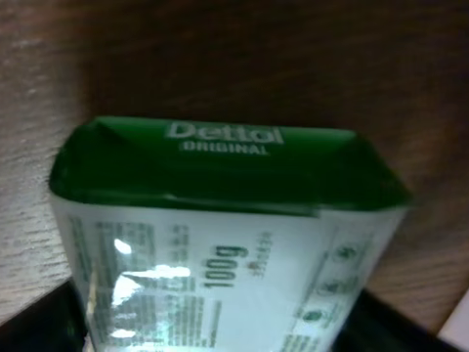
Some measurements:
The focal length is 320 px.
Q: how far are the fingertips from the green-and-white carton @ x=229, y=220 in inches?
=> About 2.1 inches
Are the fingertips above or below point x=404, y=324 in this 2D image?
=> Above
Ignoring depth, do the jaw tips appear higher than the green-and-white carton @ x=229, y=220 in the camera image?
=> No
